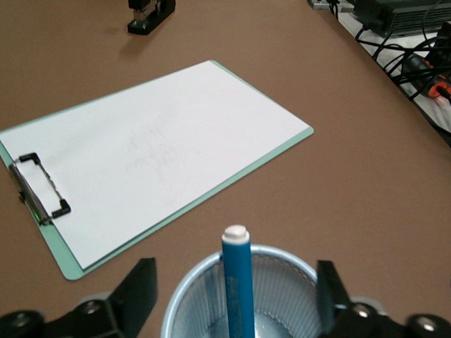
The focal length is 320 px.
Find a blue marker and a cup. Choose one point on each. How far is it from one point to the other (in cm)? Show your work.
Blue marker: pixel (235, 287), depth ≈ 16.7 cm
Cup: pixel (191, 303), depth ≈ 18.0 cm
Gap across the image ≈ 2.9 cm
Depth gap = 18.0 - 16.7 = 1.3 cm
Distance = √(gap across the image² + depth gap²) = √(2.9² + 1.3²) = 3.2 cm
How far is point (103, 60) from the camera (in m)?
0.498
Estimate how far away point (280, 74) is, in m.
0.516
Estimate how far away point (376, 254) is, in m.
0.300
